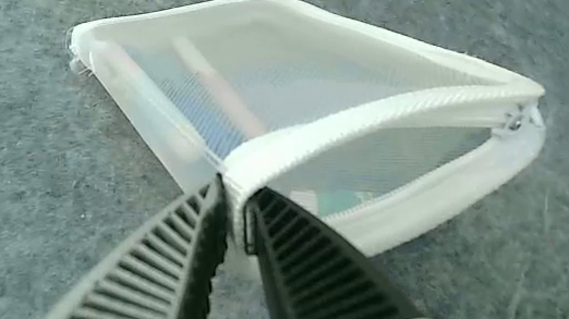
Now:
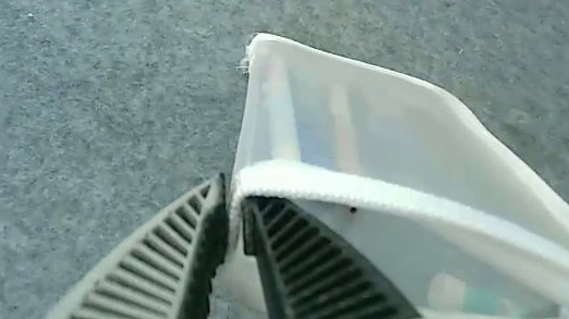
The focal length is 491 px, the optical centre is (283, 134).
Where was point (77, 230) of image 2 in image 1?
out of view
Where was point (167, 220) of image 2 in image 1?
on the gripper
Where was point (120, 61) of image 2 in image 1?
out of view
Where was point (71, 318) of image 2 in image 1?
on the gripper
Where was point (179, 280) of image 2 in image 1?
on the gripper
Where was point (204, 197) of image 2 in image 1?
on the gripper
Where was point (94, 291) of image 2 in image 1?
on the gripper
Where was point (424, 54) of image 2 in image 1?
out of view
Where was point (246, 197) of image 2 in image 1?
on the gripper
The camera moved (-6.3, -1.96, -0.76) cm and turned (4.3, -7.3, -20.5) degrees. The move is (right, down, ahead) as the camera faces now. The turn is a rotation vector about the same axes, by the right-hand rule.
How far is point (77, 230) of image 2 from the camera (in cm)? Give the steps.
In image 1: out of view, so can't triangulate
Depth by eye ~ 26.5 cm
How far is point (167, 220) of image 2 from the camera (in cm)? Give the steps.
In image 1: it moves with the camera, so can't triangulate
Depth by eye ~ 11.4 cm
